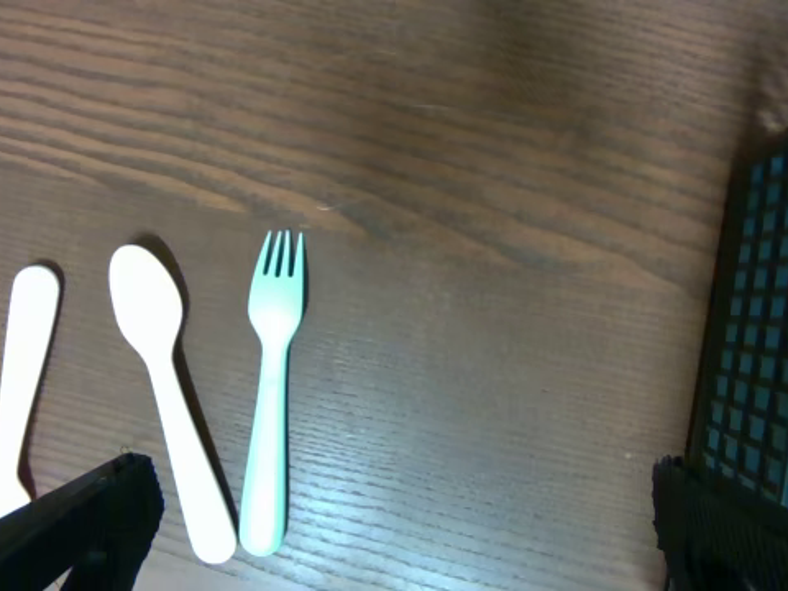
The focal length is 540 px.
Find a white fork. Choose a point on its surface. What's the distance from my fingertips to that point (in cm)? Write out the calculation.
Where the fingertips would meet: pixel (394, 485), depth ~ 9.5 cm
White fork: pixel (276, 288), depth ~ 25.6 cm
Forward = object depth - fingertip depth = 25.6 - 9.5 = 16.1 cm
Right of the fingertips ~ -5.8 cm
Down from the fingertips ~ -3.8 cm
Total distance = sqrt(forward**2 + right**2 + down**2) = sqrt(16.1**2 + (-5.8)**2 + (-3.8)**2) = 17.5 cm
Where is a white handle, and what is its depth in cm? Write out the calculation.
Pixel: (261, 526)
Opposite edges: (263, 347), (263, 555)
Apparent size = 555 - 347 = 208 px
Physical size ~ 10.3 cm
Distance = focal length * physical size / apparent size = 540 * 10.3 / 208 = 26.7 cm
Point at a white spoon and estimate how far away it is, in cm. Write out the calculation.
Pixel: (145, 296)
Opposite edges: (127, 245), (230, 555)
Apparent size = sqrt((230 - 127)**2 + (555 - 245)**2) = 327 px
Physical size ~ 16.0 cm
Distance = focal length * physical size / apparent size = 540 * 16.0 / 327 = 26.4 cm
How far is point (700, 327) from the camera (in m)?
0.263
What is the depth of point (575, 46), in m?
0.265
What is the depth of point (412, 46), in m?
0.266
